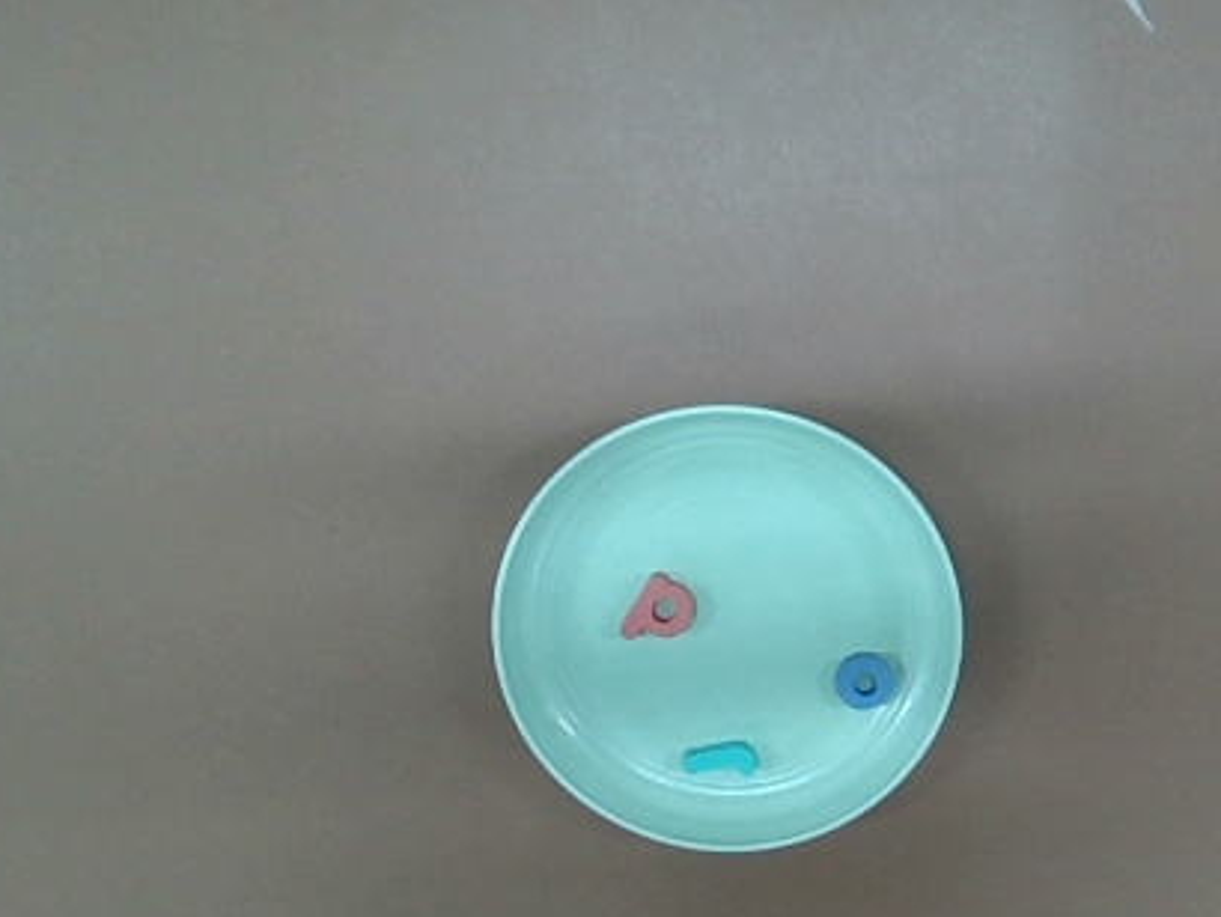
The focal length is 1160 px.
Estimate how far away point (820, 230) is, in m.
0.474
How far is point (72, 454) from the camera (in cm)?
49.8
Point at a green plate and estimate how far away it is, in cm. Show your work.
Position in the image: (725, 620)
Edges: (492, 628), (960, 628)
Apparent size = 960 - 492 = 468 px
Physical size ~ 19.9 cm
Distance from the camera = focal length * physical size / apparent size = 1160 * 19.9 / 468 = 49.3 cm
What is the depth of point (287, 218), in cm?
47.4
